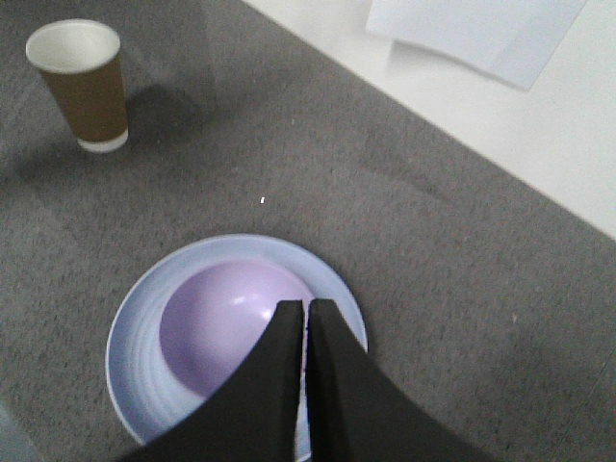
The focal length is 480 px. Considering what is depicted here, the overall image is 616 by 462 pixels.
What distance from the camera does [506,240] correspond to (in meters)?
0.569

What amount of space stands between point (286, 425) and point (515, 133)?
0.607 meters

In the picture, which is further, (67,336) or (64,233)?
(64,233)

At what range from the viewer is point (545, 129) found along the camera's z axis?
570mm

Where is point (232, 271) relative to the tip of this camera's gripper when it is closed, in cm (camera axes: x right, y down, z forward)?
(-7.1, 1.8, 32.3)

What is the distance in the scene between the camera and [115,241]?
1.673ft

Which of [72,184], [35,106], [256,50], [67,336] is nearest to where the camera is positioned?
[67,336]

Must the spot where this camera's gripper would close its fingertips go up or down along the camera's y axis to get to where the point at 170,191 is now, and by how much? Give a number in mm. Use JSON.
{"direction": "up", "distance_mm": 64}

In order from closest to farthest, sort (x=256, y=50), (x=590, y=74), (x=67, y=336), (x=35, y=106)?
(x=67, y=336) < (x=590, y=74) < (x=35, y=106) < (x=256, y=50)

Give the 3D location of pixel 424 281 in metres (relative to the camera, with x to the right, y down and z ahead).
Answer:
(0.126, 0.067, 0.521)

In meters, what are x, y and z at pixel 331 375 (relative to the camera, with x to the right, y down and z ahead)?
(0.004, 0.027, 0.083)

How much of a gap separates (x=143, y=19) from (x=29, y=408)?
23.38 inches

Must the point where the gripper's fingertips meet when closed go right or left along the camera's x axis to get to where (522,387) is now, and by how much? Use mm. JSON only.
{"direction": "right", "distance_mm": 203}

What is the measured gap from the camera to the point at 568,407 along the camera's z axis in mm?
455

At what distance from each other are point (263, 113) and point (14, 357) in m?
0.406

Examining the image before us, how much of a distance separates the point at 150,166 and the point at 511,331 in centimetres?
44.4

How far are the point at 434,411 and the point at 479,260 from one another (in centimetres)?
18.6

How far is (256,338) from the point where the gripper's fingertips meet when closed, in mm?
337

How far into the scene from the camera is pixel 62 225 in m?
0.516

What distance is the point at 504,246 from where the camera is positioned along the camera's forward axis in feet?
1.846

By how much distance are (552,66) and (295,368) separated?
54.6cm

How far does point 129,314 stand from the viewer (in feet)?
1.427

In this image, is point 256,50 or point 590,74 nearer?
point 590,74

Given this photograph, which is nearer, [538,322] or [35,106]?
[538,322]

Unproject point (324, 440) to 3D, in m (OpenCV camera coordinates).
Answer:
(0.002, 0.033, 0.072)

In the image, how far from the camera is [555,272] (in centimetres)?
54.9

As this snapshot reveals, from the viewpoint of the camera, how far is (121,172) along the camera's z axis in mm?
568
